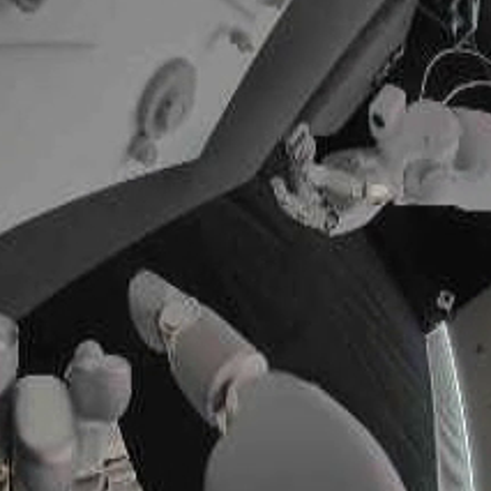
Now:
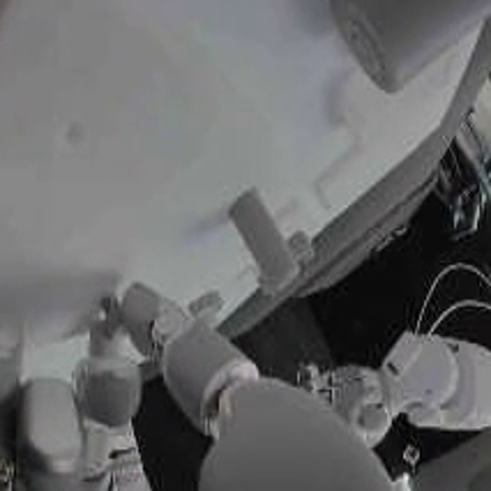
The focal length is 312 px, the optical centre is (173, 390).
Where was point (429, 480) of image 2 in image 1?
[468, 321]
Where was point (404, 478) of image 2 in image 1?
[440, 326]
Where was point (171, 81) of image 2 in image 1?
out of view
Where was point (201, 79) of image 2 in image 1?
out of view
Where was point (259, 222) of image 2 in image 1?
out of view
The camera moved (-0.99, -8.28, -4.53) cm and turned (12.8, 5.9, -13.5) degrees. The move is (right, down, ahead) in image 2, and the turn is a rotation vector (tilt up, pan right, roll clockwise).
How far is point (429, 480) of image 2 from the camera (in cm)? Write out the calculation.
Same point in image 1: (468, 321)
Lens distortion: too large to triangulate
Depth by eye ≈ 237.5 cm
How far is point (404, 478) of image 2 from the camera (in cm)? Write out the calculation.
Same point in image 1: (440, 326)
Lens distortion: too large to triangulate
Depth by eye ≈ 249.2 cm
